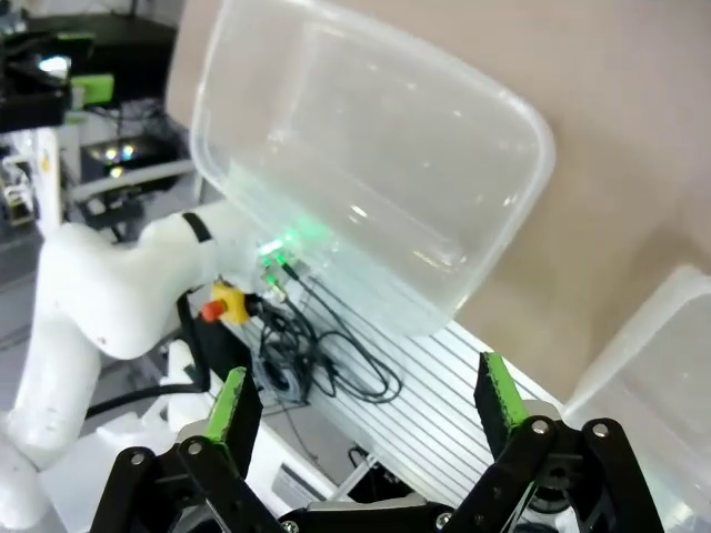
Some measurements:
Distance between the spot at pixel (240, 118) and the spot at pixel (667, 502) please
[A] 73.0 cm
[B] 120.3 cm
[C] 44.3 cm
[A] 73.0 cm
Which lies at a shorter distance from the camera: the spot at pixel (240, 118) or the spot at pixel (361, 330)?
[A] the spot at pixel (240, 118)
[B] the spot at pixel (361, 330)
[A] the spot at pixel (240, 118)
Which object, the spot at pixel (292, 359) or the spot at pixel (656, 345), has more distance to the camera?
[A] the spot at pixel (292, 359)
[B] the spot at pixel (656, 345)
[A] the spot at pixel (292, 359)
From where the camera stands, is the spot at pixel (667, 502) or the spot at pixel (94, 154) closer?
[A] the spot at pixel (667, 502)
[B] the spot at pixel (94, 154)
[A] the spot at pixel (667, 502)
The spot at pixel (292, 359) to the spot at pixel (361, 330), how far?
[A] 16.7 cm
[B] 32.8 cm
[A] 16.7 cm
From where this photo was taken, how far away is the spot at pixel (338, 132)?
[A] 10.2 cm
[B] 20.6 cm
[C] 41.5 cm
[C] 41.5 cm
I'm wondering how far the spot at pixel (94, 154) is from the spot at pixel (656, 345).
[A] 1057.5 cm
[B] 236.9 cm
[C] 500.6 cm
[D] 112.2 cm
[B] 236.9 cm
